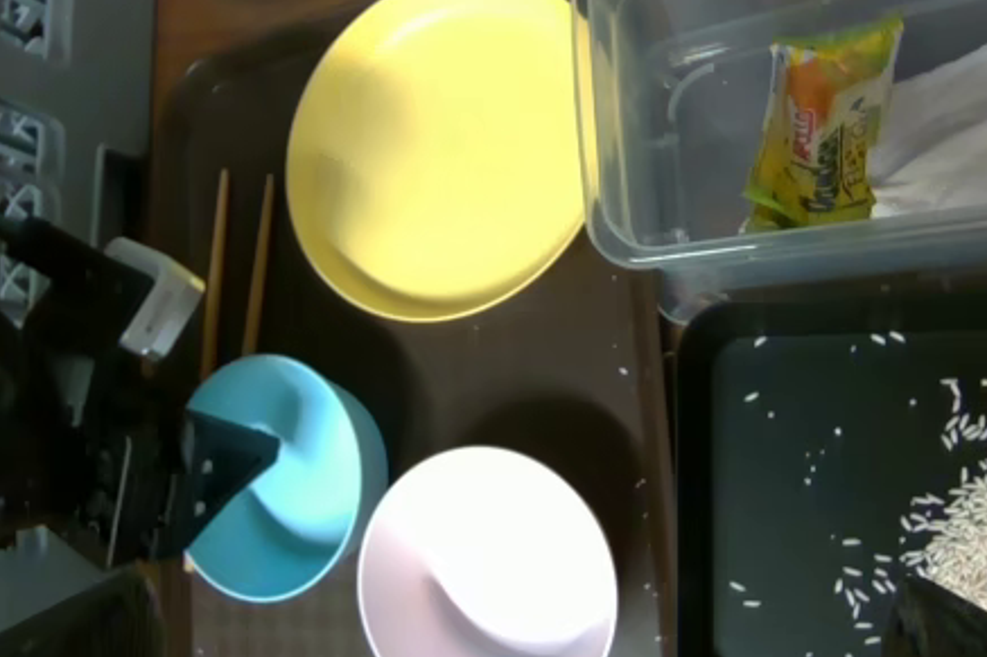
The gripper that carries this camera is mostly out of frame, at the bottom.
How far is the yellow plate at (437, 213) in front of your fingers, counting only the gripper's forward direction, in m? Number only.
0.31

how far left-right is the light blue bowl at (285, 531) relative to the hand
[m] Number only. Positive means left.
0.13

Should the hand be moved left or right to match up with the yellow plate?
left

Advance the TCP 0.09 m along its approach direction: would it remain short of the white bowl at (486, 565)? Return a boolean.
True

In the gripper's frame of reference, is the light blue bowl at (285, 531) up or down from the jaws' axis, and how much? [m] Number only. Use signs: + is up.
-0.17

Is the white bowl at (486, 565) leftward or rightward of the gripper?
left

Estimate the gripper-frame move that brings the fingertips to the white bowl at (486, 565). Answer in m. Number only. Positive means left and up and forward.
(0.01, -0.16, 0.21)

